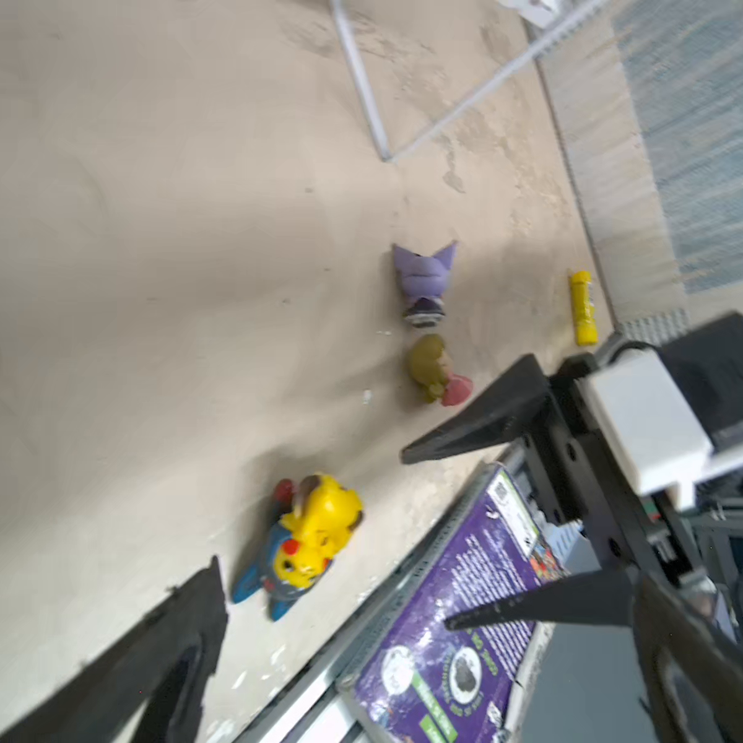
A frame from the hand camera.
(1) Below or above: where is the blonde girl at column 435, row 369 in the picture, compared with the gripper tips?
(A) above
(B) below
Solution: (A)
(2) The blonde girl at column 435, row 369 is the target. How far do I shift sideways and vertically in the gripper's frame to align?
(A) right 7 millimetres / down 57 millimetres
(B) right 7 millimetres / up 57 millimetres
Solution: (A)
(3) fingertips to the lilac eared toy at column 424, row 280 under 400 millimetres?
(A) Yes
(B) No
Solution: (A)
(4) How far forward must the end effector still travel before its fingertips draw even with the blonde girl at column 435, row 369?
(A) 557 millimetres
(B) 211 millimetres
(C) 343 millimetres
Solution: (B)
